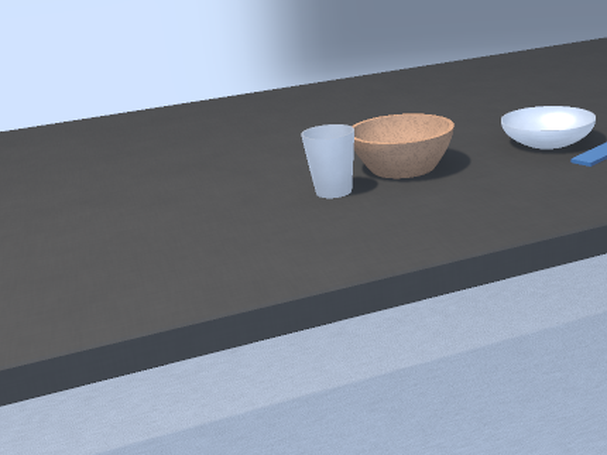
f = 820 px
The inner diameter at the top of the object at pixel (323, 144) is 49 millimeters.
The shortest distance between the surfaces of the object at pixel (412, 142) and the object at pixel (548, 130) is 67 millimeters.
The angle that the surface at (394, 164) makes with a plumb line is 30°.
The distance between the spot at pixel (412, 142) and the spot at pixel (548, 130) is 215 millimeters.
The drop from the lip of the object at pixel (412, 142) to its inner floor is 40 millimeters.
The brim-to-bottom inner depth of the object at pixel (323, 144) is 57 millimeters.
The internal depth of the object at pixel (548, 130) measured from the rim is 24 millimeters.
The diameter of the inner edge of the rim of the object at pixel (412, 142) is 105 millimeters.
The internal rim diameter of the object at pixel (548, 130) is 103 millimeters.
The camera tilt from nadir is 68°.
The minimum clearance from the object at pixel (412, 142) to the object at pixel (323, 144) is 12 millimeters.
